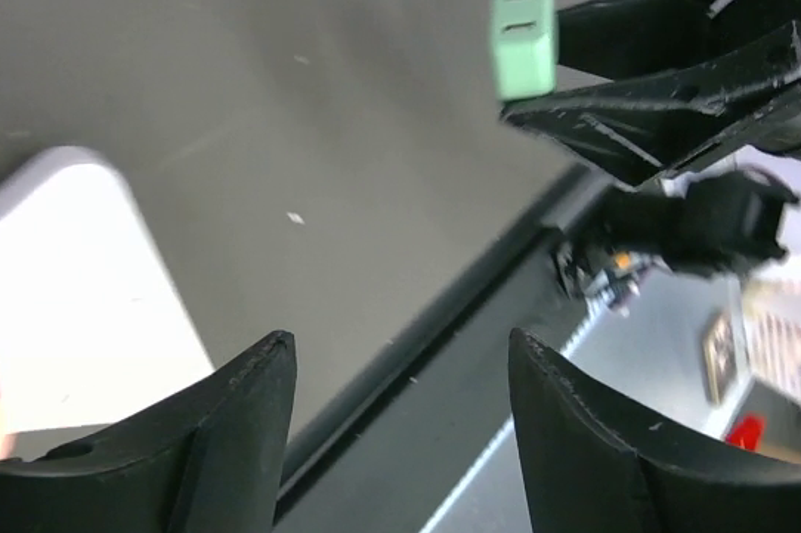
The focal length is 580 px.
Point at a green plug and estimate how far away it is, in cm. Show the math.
Pixel: (525, 31)
Endpoints: (491, 39), (556, 39)
Span in pixels = 556 - 491 = 65 px
Physical span ≈ 2.7 cm
Depth = focal length * physical span / span in pixels = 580 * 2.7 / 65 = 24.1 cm
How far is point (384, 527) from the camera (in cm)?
42.7
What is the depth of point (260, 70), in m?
0.308
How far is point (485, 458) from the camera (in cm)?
50.0
